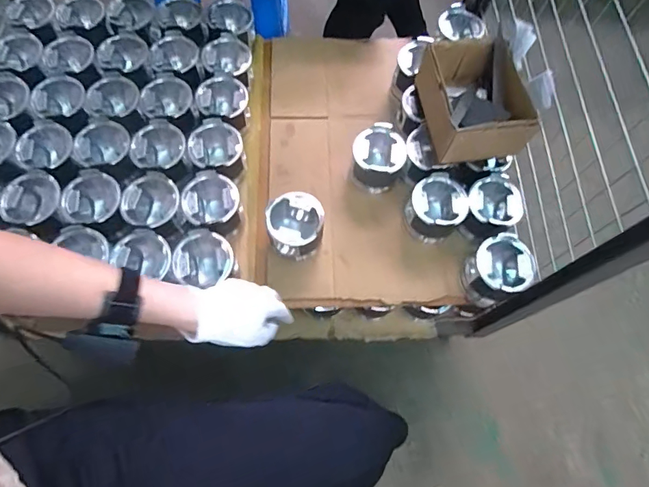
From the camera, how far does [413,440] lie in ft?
3.352

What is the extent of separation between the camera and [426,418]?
40.73 inches

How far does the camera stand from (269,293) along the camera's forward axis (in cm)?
56.5

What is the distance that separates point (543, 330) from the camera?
1.054 meters

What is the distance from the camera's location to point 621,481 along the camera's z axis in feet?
3.110

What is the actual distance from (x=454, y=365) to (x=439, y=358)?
0.135 ft

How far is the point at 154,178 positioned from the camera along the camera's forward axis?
765 mm

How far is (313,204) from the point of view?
0.745 meters

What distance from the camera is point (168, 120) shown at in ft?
2.581

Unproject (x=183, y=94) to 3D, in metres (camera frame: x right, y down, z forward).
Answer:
(-0.272, -0.290, 0.827)

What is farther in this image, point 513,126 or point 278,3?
point 278,3

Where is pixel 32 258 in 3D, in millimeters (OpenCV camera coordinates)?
(-259, 13, 378)

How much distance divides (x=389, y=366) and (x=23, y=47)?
1075 millimetres

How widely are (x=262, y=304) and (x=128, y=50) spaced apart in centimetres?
65.8

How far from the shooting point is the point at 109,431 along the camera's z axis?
1.416ft

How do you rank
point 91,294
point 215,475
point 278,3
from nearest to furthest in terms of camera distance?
1. point 91,294
2. point 215,475
3. point 278,3

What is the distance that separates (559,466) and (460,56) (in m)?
0.897

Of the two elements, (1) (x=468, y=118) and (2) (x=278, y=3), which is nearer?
(1) (x=468, y=118)

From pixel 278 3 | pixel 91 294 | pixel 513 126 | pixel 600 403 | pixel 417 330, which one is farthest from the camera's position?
pixel 278 3

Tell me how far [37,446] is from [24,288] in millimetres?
155

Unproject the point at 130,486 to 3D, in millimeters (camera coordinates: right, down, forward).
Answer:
(-188, 236, 414)

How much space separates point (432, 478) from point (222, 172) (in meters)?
0.821
